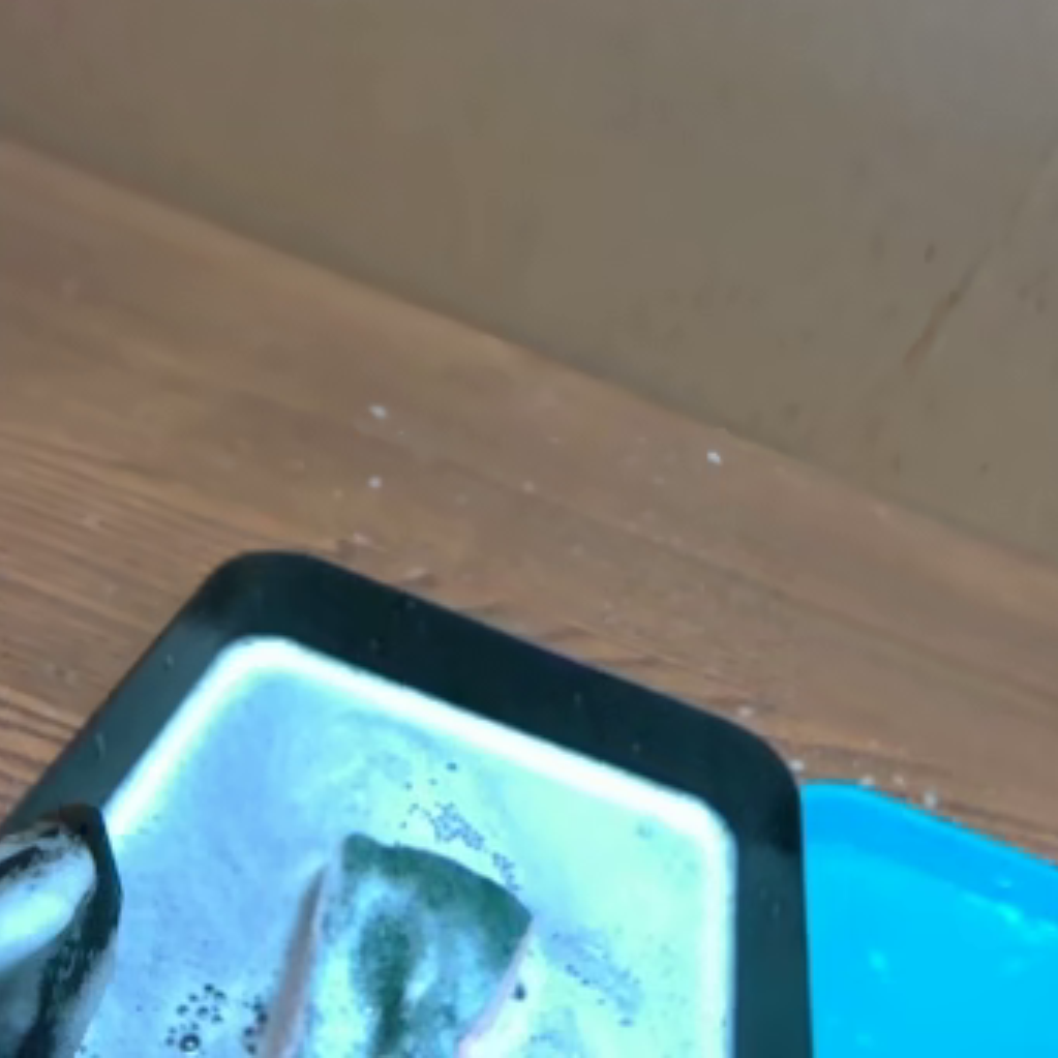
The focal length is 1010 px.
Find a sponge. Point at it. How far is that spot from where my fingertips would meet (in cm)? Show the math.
Where the fingertips would meet: pixel (596, 859), depth ≈ 9.5 cm
Sponge: pixel (411, 932), depth ≈ 23.3 cm
Forward = object depth − fingertip depth = 23.3 − 9.5 = 13.8 cm
Right of the fingertips ≈ -4.4 cm
Down from the fingertips ≈ 6.6 cm
Straight-line distance = √(forward² + right² + down²) = √(13.8² + (-4.4)² + 6.6²) = 15.9 cm
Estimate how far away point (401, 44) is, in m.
0.550
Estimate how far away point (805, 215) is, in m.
0.570
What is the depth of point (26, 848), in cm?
8.2
